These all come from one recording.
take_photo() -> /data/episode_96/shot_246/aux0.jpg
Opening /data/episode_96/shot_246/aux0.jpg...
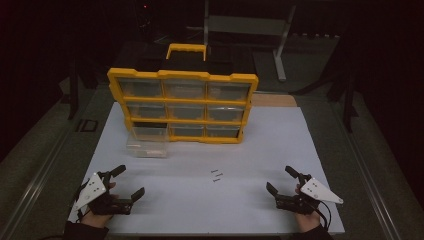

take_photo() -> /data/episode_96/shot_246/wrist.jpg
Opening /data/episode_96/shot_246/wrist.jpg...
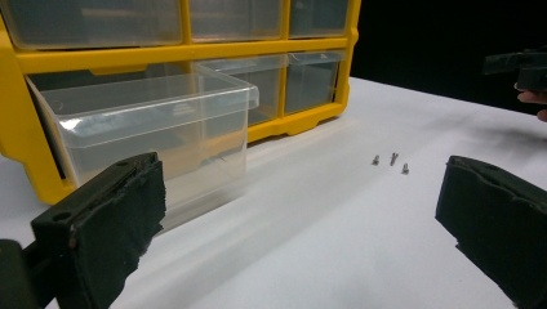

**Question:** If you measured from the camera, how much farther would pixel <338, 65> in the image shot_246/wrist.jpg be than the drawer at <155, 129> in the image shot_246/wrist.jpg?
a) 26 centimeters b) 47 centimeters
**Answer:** a

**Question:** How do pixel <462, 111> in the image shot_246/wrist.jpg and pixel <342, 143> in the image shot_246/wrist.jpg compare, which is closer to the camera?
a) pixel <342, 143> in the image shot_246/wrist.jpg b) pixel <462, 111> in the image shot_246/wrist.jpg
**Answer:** a

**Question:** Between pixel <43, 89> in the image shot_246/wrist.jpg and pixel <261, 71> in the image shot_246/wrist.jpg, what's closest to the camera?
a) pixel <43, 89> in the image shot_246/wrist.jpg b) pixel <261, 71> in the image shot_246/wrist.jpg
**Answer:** a

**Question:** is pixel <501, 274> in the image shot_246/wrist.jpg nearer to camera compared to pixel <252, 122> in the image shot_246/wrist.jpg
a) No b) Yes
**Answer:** b

